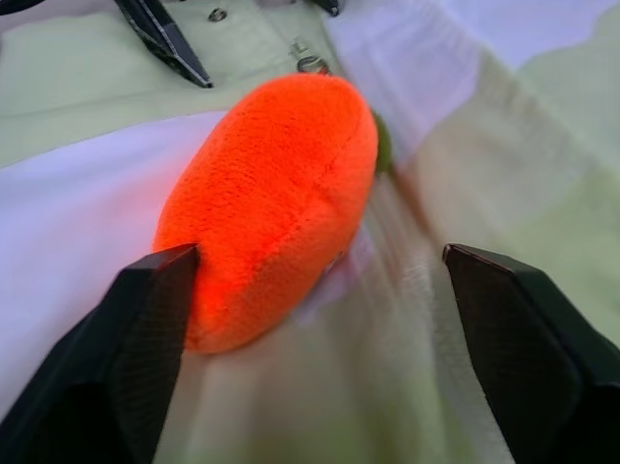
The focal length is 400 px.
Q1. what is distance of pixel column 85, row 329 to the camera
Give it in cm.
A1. Maybe 6.3 cm.

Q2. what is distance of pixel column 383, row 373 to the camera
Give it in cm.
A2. Maybe 10.1 cm.

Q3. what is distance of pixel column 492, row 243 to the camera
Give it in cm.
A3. Maybe 10.9 cm.

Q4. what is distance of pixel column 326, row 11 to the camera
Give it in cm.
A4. Maybe 19.4 cm.

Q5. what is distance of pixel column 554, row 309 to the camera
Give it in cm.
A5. Maybe 6.7 cm.

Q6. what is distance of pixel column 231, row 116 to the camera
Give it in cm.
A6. Maybe 11.4 cm.

